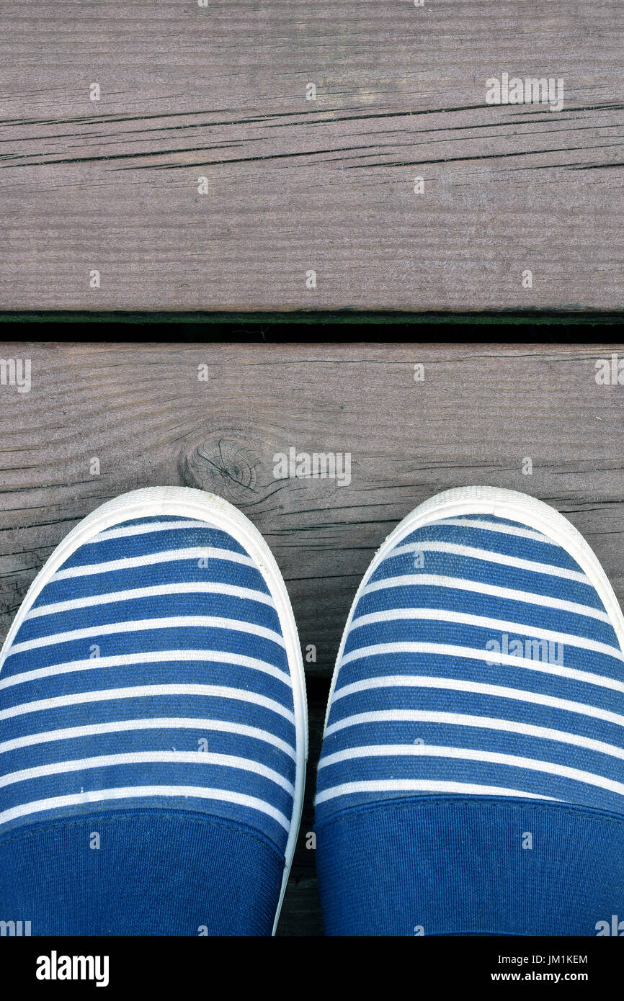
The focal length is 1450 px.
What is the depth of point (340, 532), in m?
0.49
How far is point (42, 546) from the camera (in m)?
0.49
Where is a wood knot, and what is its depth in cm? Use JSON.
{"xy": [223, 469], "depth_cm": 48.6}
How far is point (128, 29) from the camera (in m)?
0.48
